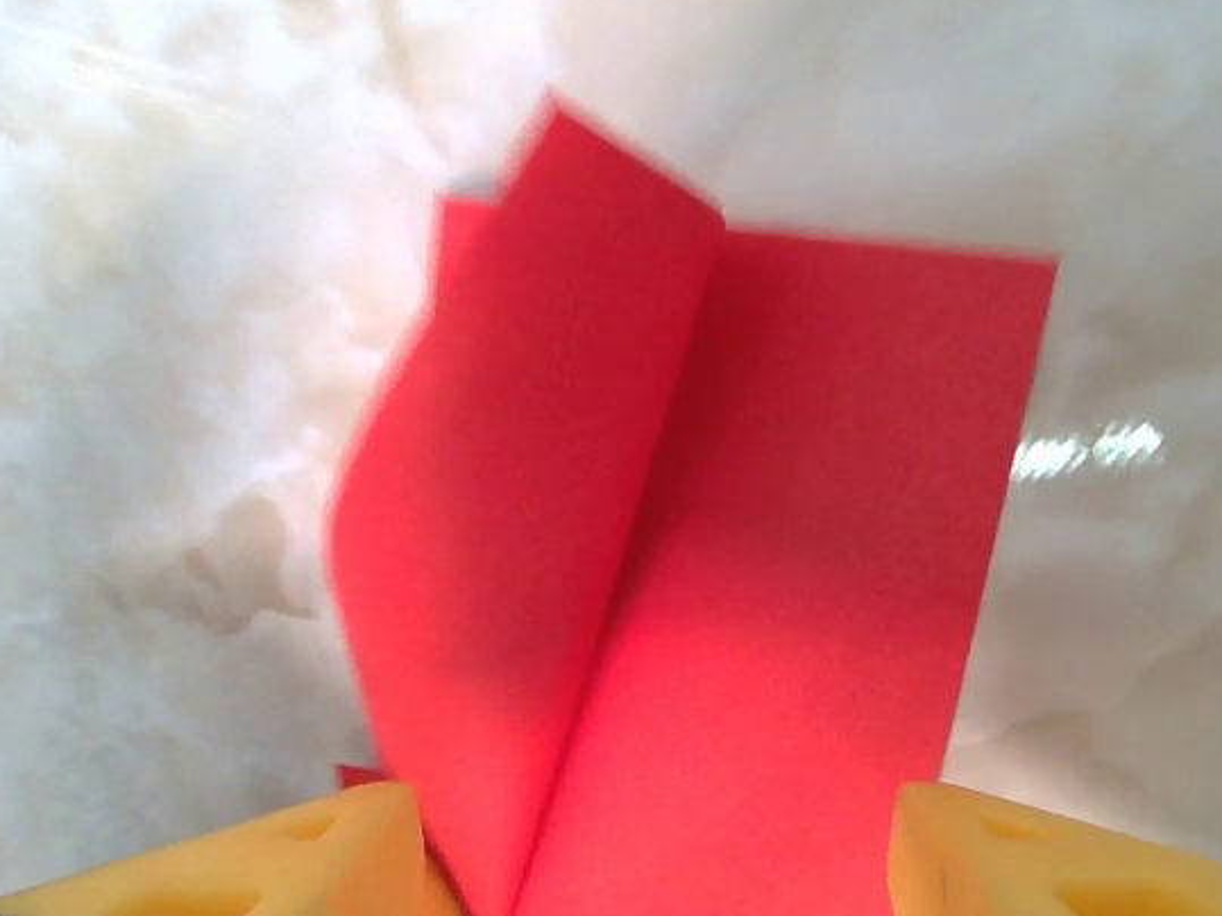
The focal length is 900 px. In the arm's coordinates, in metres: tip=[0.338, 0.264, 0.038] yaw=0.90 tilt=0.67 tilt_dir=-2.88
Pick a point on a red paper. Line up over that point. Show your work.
Red paper: pixel (719, 615)
Going straight down, the gripper lands at: (777, 740)
Gap right in the picture ≈ -0.009 m
Gap up in the picture ≈ 0.016 m
Picture right, in the arm's axes = (cos(yaw), sin(yaw)) = (cos(0.90), sin(0.90)) = (0.622, 0.783)
Picture up, in the arm's axes = (-sin(yaw), cos(yaw)) = (-0.783, 0.622)
Move = gap right * picture right + gap up * picture up = -0.009 * (0.622, 0.783) + 0.016 * (-0.783, 0.622) = (-0.018, 0.003) m
Target = tip + move = (0.338, 0.264) + (-0.018, 0.003) = (0.320, 0.267) m
Length of the move = sqrt((-0.018)^2 + 0.003^2) = 0.018 m
Lined up before moving (within 0.02 m)? 0.018 < 0.02, so yes
